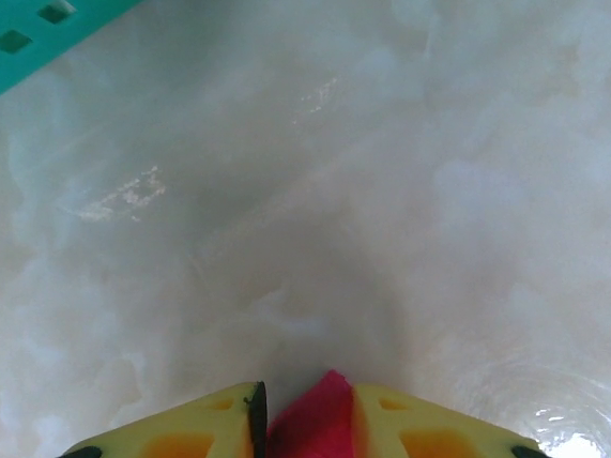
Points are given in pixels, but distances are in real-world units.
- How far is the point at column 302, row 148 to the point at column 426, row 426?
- 62 mm
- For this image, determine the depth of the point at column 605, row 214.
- 92 mm
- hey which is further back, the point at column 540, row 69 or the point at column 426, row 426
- the point at column 540, row 69
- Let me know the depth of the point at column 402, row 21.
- 96 mm
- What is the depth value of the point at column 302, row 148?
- 97 mm
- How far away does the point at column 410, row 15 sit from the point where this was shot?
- 96 mm
